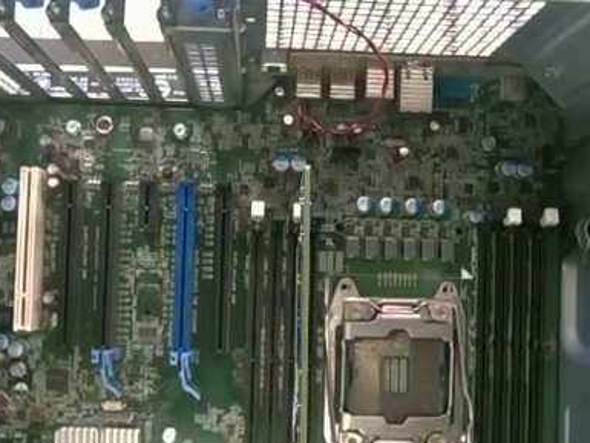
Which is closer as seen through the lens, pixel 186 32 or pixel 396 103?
pixel 186 32

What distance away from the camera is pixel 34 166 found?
1.066ft

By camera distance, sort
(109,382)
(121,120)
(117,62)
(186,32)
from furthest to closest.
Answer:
(121,120)
(109,382)
(117,62)
(186,32)

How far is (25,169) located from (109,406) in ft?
0.437

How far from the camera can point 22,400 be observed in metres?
0.313

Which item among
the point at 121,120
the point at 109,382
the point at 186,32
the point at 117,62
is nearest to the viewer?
the point at 186,32

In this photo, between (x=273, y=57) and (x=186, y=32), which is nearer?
(x=186, y=32)

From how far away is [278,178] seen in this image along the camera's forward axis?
333mm

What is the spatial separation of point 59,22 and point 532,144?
0.253 m

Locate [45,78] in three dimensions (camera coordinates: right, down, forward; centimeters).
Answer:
(-12.1, -6.9, 29.1)

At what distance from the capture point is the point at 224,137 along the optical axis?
33.3 centimetres

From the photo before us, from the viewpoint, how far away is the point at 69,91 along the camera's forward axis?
31.0 cm

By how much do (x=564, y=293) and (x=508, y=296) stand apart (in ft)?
0.106

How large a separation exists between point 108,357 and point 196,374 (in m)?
0.048

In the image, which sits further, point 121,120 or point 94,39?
point 121,120

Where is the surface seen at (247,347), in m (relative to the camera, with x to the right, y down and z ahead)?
(-0.026, 0.068, 0.321)

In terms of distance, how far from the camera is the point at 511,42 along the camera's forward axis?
28.6 cm

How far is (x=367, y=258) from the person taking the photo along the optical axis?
331 mm

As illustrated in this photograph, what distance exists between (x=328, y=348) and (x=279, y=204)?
82 millimetres

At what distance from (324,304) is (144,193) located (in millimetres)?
113

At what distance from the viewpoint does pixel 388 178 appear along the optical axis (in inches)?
13.26

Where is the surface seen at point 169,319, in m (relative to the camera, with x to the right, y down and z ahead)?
(-0.068, 0.053, 0.322)

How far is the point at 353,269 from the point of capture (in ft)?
1.084
